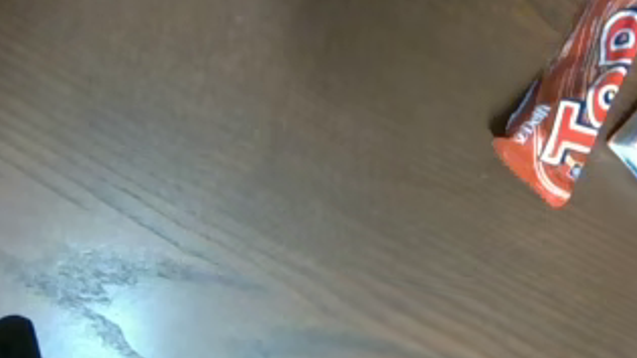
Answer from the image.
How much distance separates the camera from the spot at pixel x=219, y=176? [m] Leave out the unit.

0.331

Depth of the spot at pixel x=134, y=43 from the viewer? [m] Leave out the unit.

0.322

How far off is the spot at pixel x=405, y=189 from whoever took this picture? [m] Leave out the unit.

0.340

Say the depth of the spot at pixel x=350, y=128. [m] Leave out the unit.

0.335

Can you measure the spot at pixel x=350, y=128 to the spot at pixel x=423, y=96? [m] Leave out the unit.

0.042

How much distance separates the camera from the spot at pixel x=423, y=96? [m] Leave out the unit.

0.337

